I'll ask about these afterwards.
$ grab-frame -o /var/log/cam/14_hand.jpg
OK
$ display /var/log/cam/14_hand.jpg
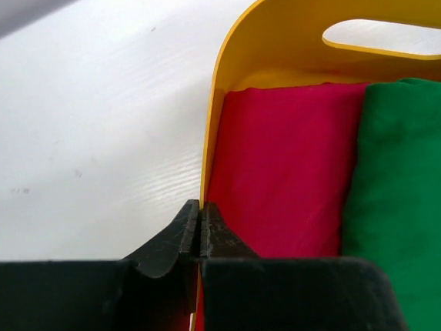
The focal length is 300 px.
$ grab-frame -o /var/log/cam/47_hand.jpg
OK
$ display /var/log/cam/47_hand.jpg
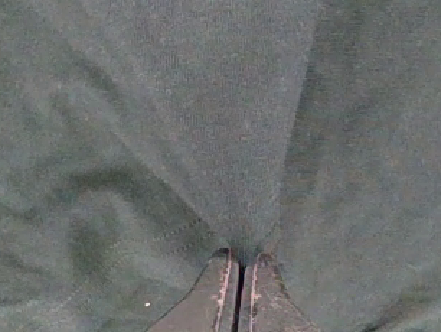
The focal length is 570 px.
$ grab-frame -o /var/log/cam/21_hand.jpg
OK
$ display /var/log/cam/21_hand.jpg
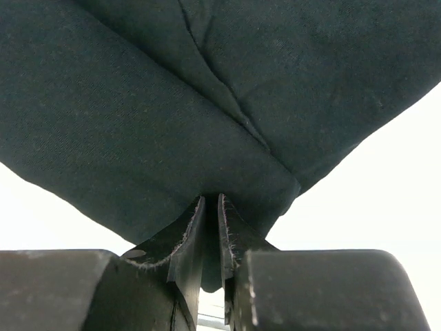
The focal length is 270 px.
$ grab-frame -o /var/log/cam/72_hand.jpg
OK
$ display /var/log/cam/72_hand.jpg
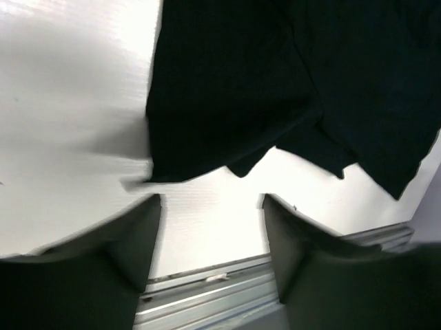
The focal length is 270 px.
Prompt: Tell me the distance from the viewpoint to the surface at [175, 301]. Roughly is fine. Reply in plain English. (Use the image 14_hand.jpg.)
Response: 5 cm, roughly.

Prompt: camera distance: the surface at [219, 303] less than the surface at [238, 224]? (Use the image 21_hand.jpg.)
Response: No.

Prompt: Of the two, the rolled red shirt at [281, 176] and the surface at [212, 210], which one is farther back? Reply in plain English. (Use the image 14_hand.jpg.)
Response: the rolled red shirt at [281, 176]

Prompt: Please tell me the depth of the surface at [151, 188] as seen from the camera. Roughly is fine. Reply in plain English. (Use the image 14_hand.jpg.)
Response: Approximately 26 cm.

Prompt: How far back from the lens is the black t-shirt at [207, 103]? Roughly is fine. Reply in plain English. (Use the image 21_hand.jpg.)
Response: Estimated at 13 cm.

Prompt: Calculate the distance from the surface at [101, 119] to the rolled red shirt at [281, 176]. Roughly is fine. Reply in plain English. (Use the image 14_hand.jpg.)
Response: Roughly 16 cm.

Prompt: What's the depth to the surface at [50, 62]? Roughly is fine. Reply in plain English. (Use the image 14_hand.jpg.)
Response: About 25 cm.

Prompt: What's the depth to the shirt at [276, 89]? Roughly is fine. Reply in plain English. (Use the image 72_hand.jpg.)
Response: Roughly 26 cm.

